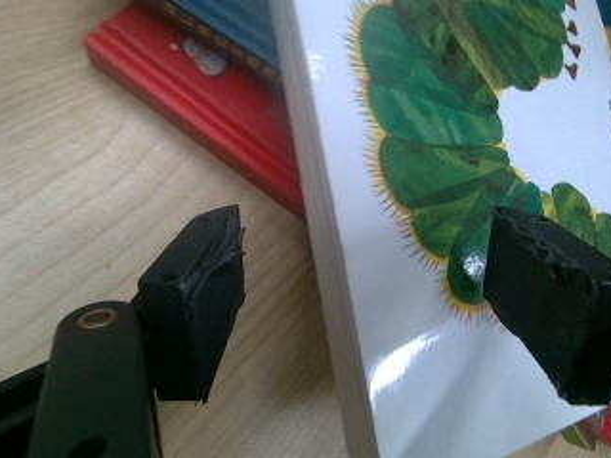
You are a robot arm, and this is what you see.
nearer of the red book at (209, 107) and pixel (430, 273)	pixel (430, 273)
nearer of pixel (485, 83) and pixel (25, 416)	pixel (25, 416)
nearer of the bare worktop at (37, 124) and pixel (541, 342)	pixel (541, 342)
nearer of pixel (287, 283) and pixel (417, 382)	pixel (417, 382)
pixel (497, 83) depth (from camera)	4.8 in
